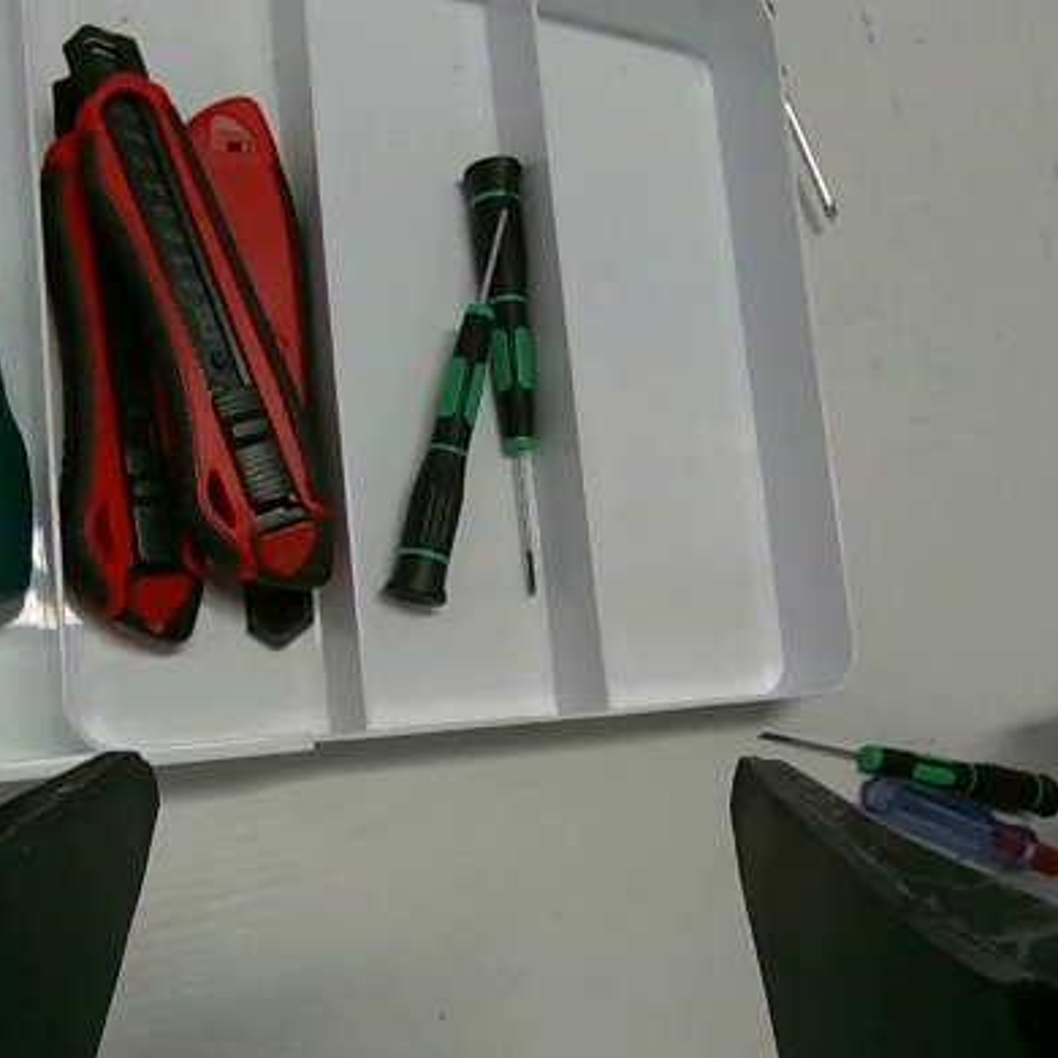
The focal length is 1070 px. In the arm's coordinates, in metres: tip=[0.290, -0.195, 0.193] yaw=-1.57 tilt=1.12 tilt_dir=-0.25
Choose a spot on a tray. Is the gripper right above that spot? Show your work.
Tray: at (687, 486)
Spot straight below the gripper: (180, 817)
Gap right in the image: about 0.177 m
Gap up in the image: about 0.124 m
Image right, in the arm's axes = (cos(yaw), sin(yaw)) = (cos(-1.57), sin(-1.57)) = (0.001, -1.000)
Image up, in the arm's axes = (-sin(yaw), cos(yaw)) = (1.000, 0.001)
Move = gap right * image right + gap up * image up = 0.177 * (0.001, -1.000) + 0.124 * (1.000, 0.001) = (0.124, -0.177) m
Target = tip + move = (0.290, -0.195) + (0.124, -0.177) = (0.414, -0.372) m
Distance to move = sqrt(0.124^2 + (-0.177)^2) = 0.216 m
Lined up (within 0.02 m)? 0.216 >= 0.02, so no
